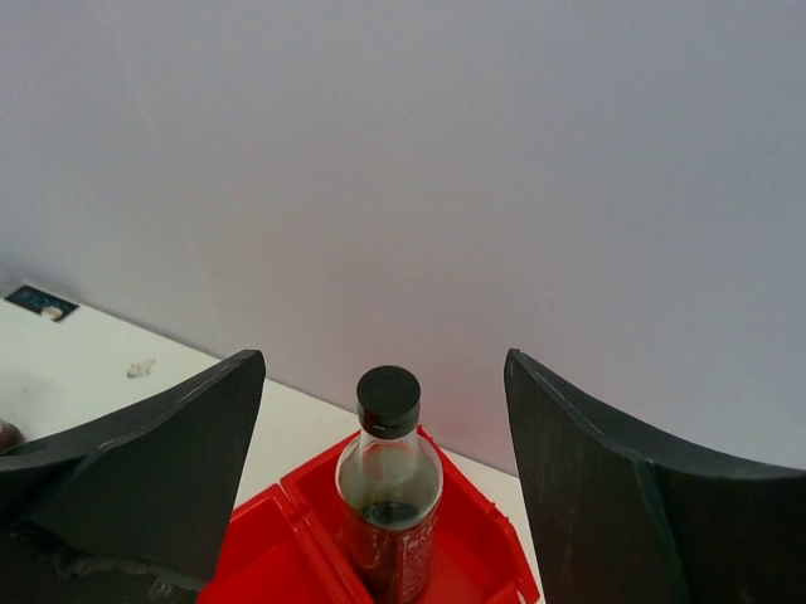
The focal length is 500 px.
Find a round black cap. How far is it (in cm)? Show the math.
Location: (387, 389)
Edges: (388, 366), (388, 438)
Apparent size = 438 - 366 = 72 px
Physical size: about 3.7 cm
Depth = focal length * physical size / apparent size = 500 * 3.7 / 72 = 25.7 cm
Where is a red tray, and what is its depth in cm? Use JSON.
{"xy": [283, 554], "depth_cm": 42.5}
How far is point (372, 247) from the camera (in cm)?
37.5
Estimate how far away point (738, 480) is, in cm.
4.8
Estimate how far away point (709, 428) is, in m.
0.353
